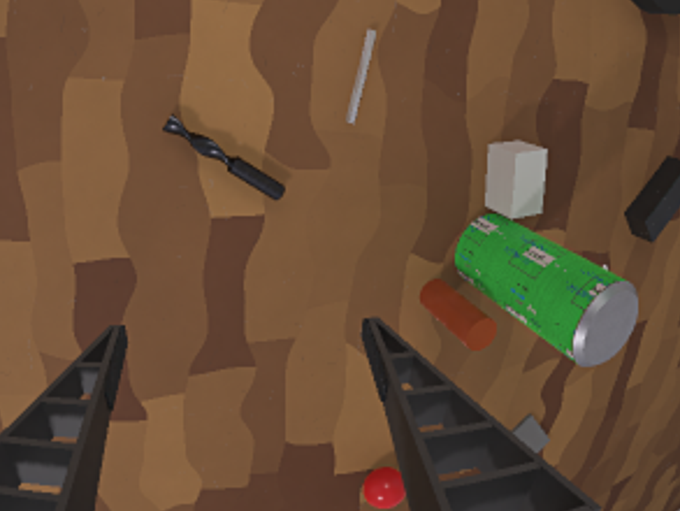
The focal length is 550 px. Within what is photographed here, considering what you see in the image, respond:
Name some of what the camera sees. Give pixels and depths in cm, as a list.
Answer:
- ball (384, 488): 42.5 cm
- block (516, 180): 35.1 cm
- can (548, 289): 30.3 cm
- cylinder (458, 314): 35.5 cm

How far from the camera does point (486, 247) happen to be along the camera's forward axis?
0.36m

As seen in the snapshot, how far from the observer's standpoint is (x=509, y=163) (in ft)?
1.16

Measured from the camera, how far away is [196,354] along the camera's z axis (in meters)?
0.35

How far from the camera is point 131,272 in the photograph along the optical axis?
31.4 centimetres

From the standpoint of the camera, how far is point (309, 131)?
1.050ft

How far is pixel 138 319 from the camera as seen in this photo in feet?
1.07

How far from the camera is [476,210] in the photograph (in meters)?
0.39
